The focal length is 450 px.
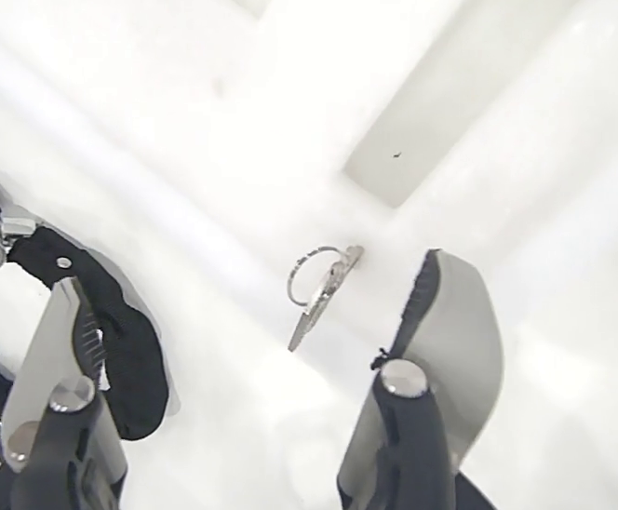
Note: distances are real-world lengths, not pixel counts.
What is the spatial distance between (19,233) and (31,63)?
102 millimetres

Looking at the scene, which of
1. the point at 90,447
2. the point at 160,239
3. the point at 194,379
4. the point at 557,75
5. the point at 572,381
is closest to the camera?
the point at 90,447

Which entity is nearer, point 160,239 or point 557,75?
point 557,75

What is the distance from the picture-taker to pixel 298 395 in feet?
0.730

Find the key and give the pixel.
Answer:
(316,303)

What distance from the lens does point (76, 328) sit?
0.327 feet

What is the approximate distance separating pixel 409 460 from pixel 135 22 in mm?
154

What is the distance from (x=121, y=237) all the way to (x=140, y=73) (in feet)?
0.325

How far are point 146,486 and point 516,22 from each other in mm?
317

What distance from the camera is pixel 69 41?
0.152m

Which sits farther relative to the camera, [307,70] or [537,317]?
[537,317]

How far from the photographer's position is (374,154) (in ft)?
0.454

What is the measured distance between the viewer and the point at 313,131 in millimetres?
141

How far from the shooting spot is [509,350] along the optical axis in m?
0.184

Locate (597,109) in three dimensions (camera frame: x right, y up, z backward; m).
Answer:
(0.074, 0.037, -0.120)

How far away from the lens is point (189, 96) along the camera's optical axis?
0.484ft

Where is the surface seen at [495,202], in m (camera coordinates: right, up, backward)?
(0.053, 0.015, -0.133)

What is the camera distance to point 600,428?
0.602 feet
